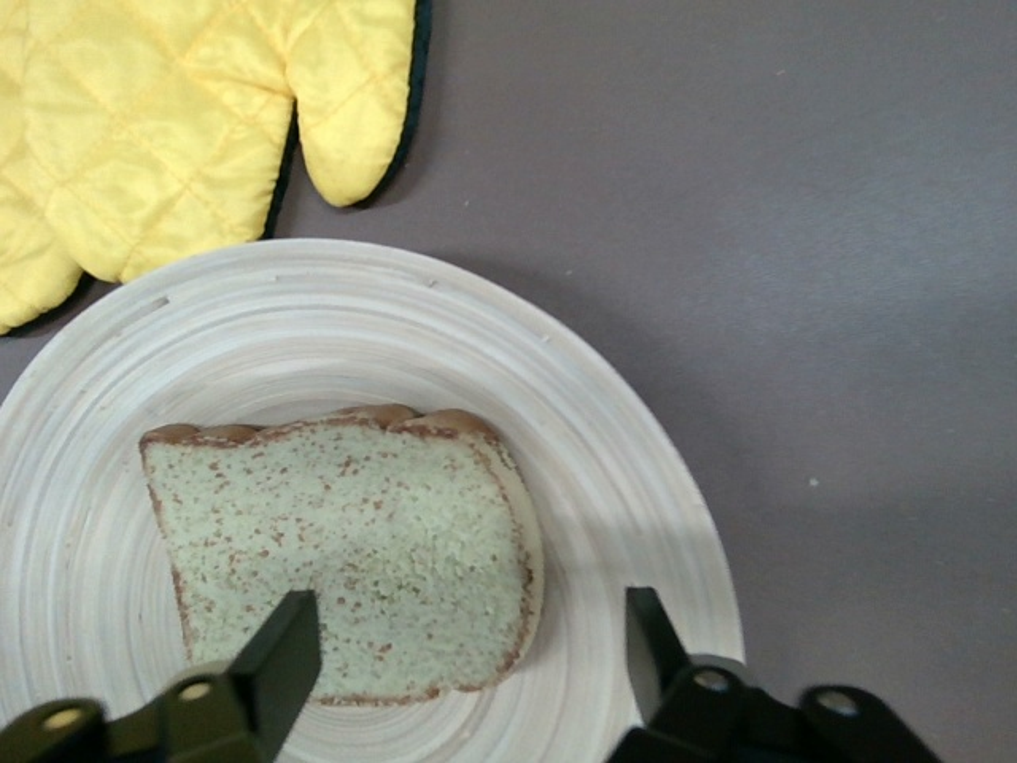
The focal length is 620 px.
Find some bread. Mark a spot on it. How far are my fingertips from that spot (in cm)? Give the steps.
Where the fingertips would meet: at (472, 608), depth ≈ 16.4 cm
Bread: at (390, 509), depth ≈ 21.3 cm
Forward = object depth − fingertip depth = 21.3 − 16.4 = 4.9 cm
Right of the fingertips ≈ -3.2 cm
Down from the fingertips ≈ -1.6 cm
Straight-line distance = √(forward² + right² + down²) = √(4.9² + (-3.2)² + (-1.6)²) = 6.1 cm
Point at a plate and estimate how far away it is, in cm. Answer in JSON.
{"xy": [274, 333], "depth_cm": 22.5}
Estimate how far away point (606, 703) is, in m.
0.220
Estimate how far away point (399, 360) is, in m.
0.221
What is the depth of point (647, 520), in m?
0.203
